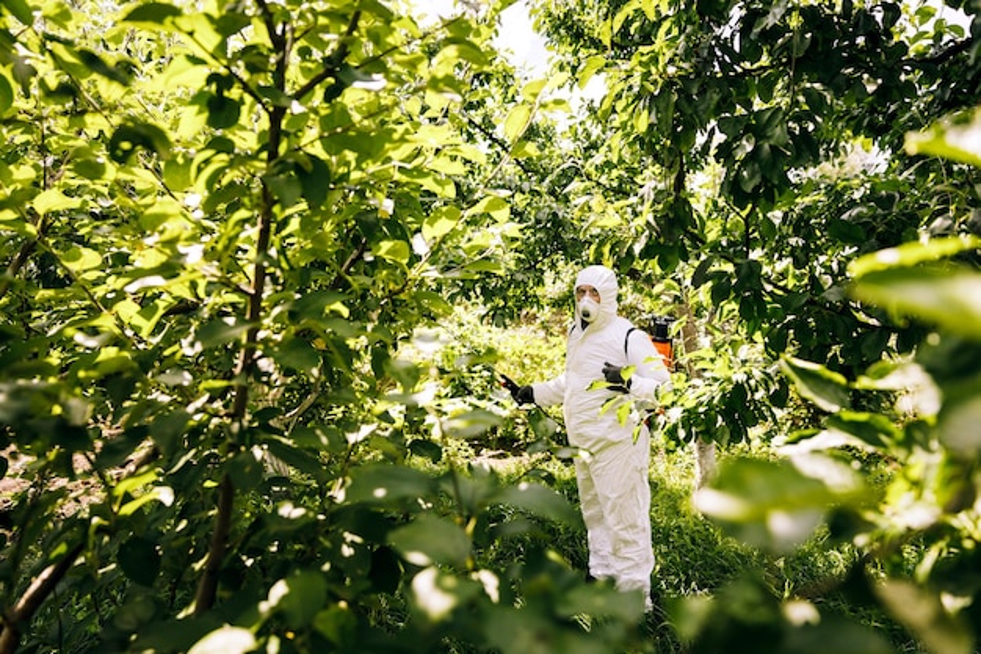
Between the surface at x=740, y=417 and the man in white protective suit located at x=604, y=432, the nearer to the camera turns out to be the surface at x=740, y=417.
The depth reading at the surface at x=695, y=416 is 7.7 feet.
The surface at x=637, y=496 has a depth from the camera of 10.5 feet.
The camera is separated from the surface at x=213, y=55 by 3.5 feet.
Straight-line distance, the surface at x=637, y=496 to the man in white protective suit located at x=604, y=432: 1.2 feet.
